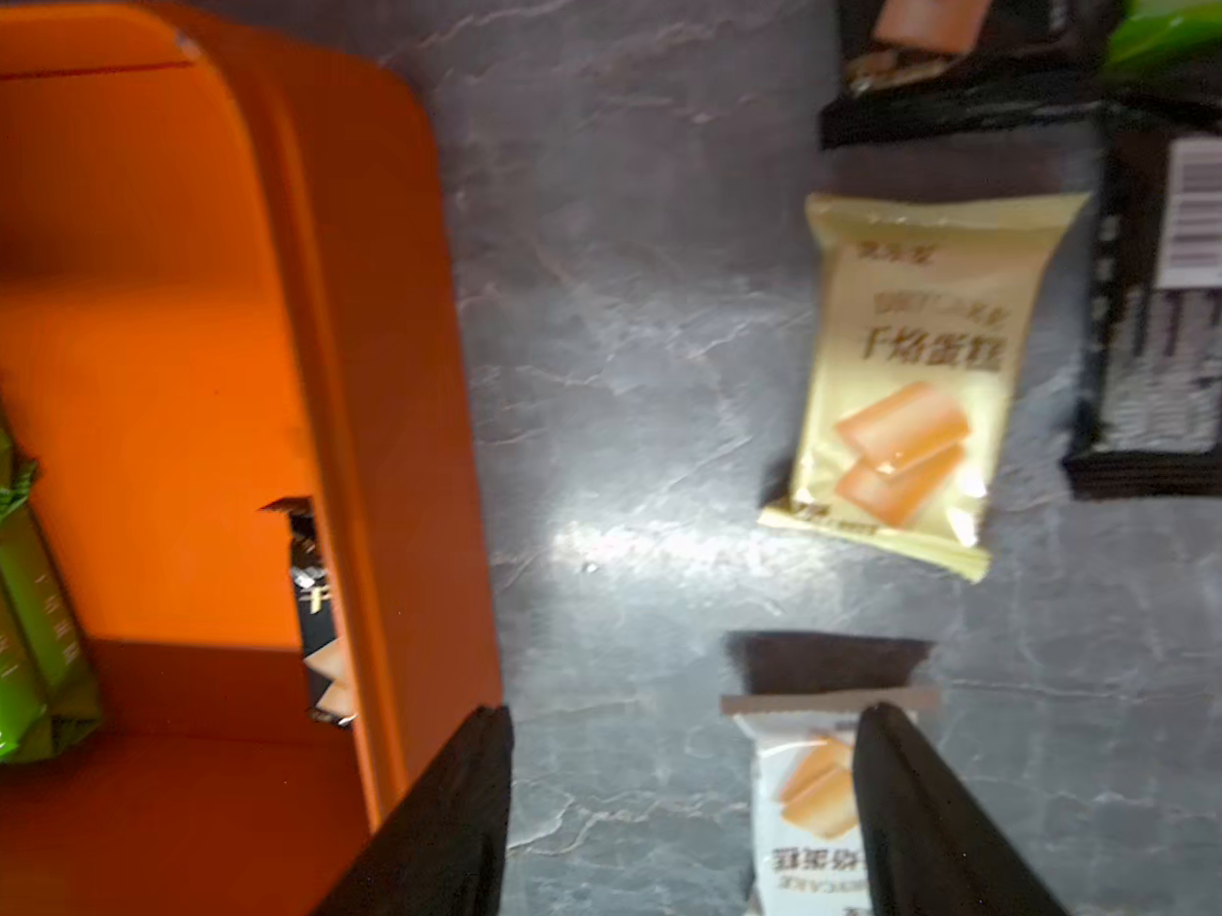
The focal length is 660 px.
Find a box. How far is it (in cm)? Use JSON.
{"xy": [185, 167], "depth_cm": 16.2}
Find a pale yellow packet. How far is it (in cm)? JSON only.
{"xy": [930, 273], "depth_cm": 13.7}
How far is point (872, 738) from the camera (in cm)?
8.5
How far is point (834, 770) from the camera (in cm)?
17.2
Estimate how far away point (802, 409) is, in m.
0.163
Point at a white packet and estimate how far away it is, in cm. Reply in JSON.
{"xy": [806, 828], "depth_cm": 17.8}
